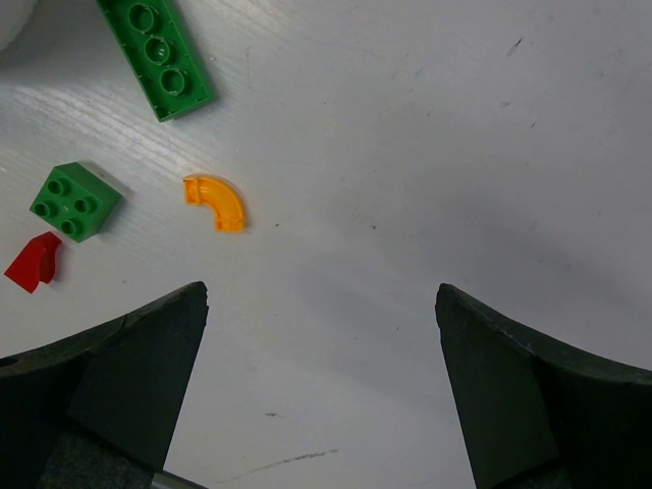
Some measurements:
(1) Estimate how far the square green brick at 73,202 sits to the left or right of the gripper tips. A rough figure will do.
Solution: 137 mm left
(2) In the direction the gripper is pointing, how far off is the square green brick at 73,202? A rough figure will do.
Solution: roughly 73 mm
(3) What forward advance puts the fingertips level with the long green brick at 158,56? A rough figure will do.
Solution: roughly 123 mm
